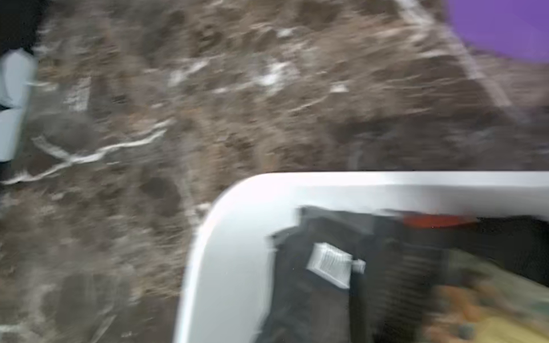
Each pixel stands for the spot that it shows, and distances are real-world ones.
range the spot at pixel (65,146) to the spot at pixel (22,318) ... 17.4 centimetres
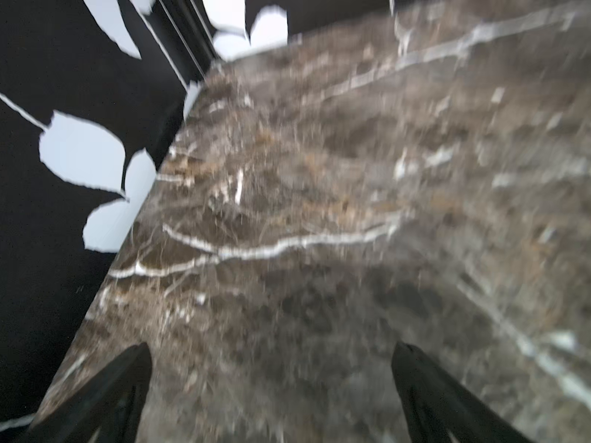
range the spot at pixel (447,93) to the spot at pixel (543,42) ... 8.7 centimetres
